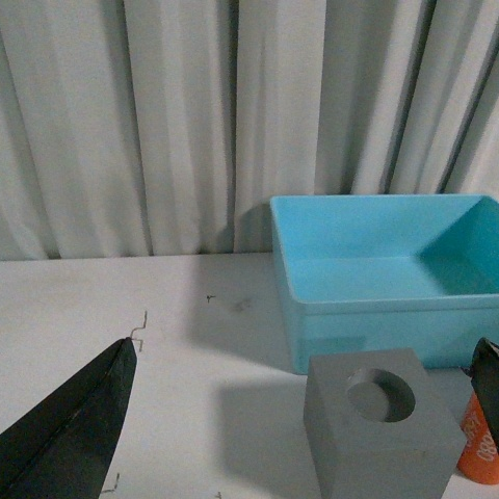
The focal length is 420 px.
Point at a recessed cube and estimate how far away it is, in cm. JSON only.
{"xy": [386, 439], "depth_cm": 27.7}
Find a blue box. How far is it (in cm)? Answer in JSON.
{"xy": [427, 274], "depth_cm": 59.2}
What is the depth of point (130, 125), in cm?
51.2
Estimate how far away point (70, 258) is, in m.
0.618
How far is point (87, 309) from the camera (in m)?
0.522
